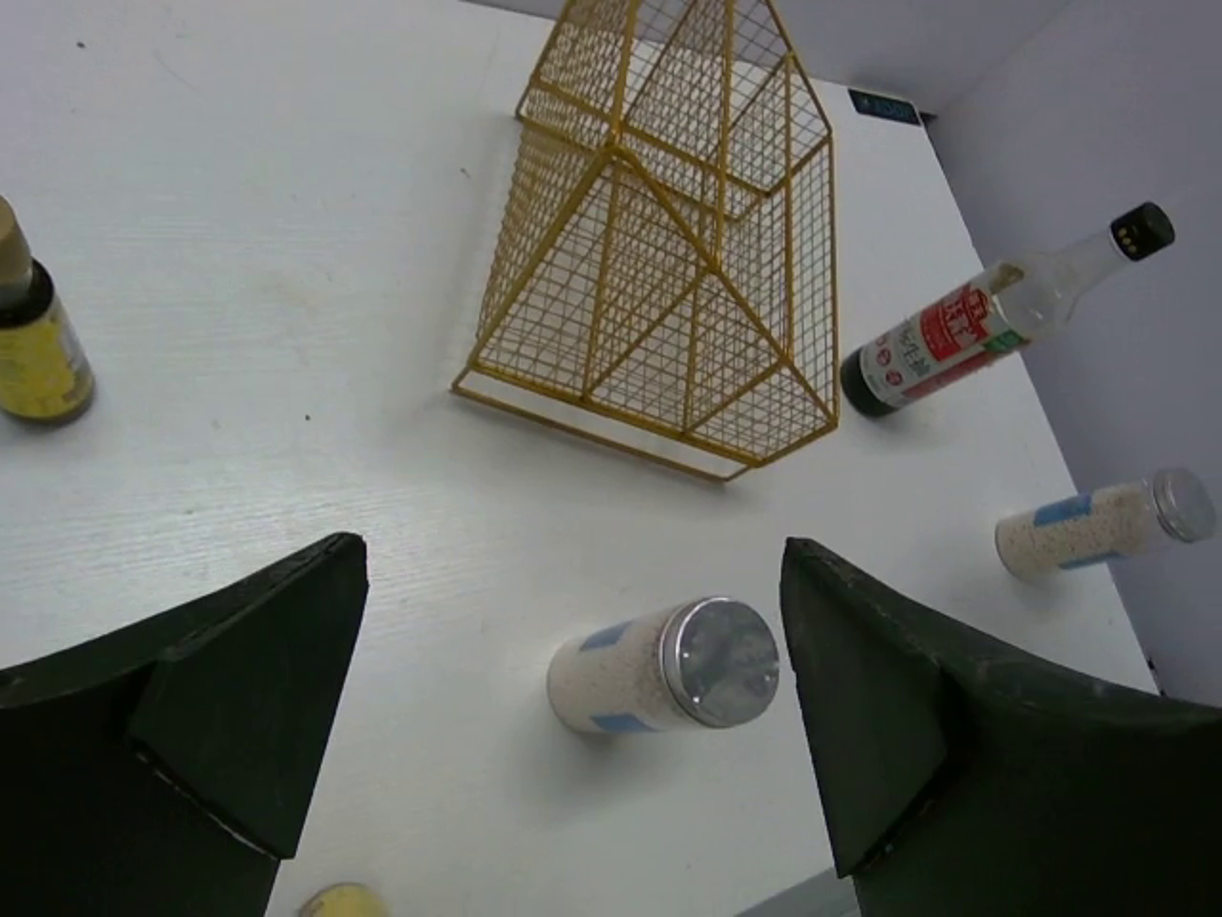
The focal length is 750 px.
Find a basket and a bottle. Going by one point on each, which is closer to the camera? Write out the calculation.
Basket: pixel (663, 195), depth: about 30.6 cm
Bottle: pixel (1024, 297), depth: about 51.5 cm
Comparison: 30.6 < 51.5
Answer: basket
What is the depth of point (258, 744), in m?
0.105
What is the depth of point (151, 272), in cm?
42.9
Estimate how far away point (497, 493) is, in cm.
47.9
